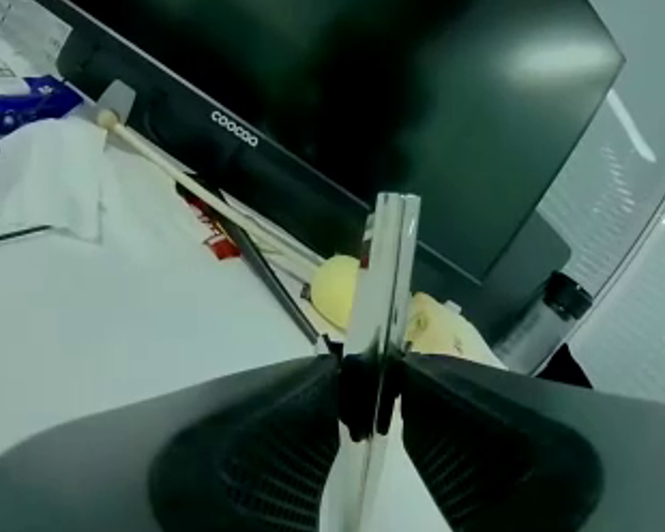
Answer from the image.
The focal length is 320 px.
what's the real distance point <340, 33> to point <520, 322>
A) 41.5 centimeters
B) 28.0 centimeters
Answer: A
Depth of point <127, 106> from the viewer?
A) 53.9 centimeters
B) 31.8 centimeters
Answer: B
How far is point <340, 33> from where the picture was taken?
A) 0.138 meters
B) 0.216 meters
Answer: B
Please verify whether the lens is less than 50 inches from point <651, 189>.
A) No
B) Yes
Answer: B
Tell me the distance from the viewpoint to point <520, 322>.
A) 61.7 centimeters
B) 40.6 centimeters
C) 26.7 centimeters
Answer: B
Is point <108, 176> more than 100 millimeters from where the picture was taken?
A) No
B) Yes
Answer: B
